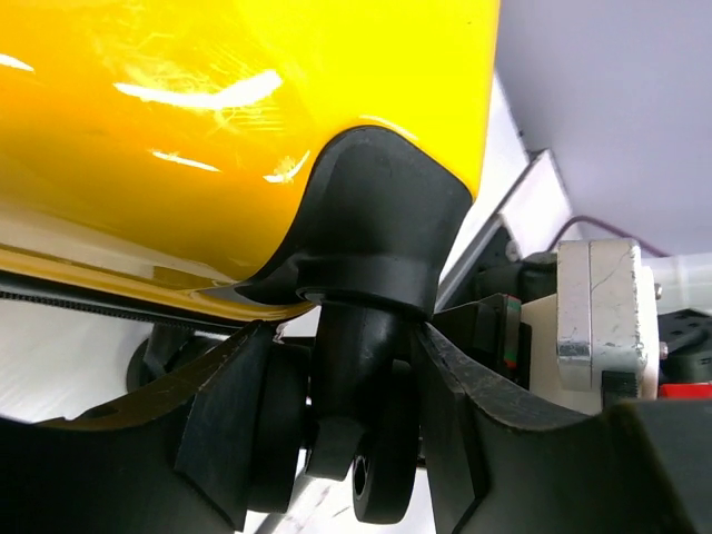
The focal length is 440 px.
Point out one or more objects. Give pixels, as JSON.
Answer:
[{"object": "wheel", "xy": [367, 446]}]

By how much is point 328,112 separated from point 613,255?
9.6 centimetres

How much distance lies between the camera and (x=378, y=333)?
0.387 feet

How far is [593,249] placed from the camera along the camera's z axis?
0.137 m

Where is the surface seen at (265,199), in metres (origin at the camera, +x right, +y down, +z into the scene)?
(-0.023, -0.018, 0.108)

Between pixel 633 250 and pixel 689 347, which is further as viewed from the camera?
pixel 689 347

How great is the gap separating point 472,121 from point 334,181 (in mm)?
48

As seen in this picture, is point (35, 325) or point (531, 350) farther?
point (35, 325)

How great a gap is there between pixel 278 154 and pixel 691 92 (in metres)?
0.655

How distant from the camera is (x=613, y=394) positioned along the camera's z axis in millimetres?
127

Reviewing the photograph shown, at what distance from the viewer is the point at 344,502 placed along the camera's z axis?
399 mm

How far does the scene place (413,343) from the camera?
0.427ft

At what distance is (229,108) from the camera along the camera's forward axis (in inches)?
3.81

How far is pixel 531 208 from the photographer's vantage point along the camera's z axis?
650 millimetres

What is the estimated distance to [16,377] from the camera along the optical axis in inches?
9.62

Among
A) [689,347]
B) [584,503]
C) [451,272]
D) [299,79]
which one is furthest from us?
[451,272]

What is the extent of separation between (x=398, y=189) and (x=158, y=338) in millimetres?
214

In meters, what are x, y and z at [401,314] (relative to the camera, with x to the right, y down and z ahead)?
(0.012, 0.012, 0.128)
